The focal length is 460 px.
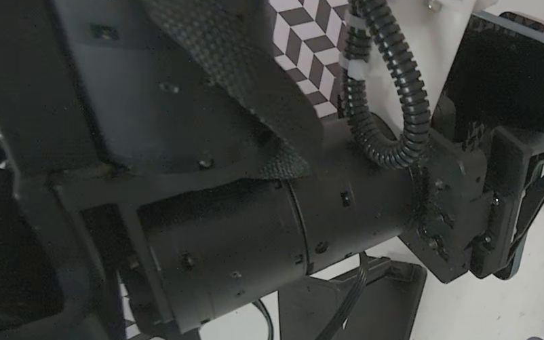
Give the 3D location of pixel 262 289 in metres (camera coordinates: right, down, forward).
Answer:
(-0.002, 0.041, 0.174)

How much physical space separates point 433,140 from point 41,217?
0.124 metres

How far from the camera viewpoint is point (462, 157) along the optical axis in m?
0.160

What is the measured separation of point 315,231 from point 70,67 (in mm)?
86

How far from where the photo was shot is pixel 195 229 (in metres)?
0.158

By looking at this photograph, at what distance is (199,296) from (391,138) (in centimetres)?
8.7

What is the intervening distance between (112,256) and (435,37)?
0.428ft

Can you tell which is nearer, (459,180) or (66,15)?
(66,15)

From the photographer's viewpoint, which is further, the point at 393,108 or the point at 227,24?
the point at 393,108

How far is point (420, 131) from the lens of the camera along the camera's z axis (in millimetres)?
158

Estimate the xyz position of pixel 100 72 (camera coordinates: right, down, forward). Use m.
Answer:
(-0.036, -0.020, 0.124)

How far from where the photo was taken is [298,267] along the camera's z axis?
0.577 feet

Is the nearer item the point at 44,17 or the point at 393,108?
the point at 44,17

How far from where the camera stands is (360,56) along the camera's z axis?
0.168 m

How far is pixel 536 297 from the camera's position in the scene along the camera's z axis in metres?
0.318

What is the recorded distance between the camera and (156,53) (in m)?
0.121

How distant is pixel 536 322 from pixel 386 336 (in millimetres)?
134

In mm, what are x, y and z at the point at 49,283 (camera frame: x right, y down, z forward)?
(-56, 30, 149)

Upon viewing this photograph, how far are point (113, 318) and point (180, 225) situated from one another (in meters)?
0.030

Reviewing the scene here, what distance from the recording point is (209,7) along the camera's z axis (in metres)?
0.116

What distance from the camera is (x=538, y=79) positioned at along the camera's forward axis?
0.179 m
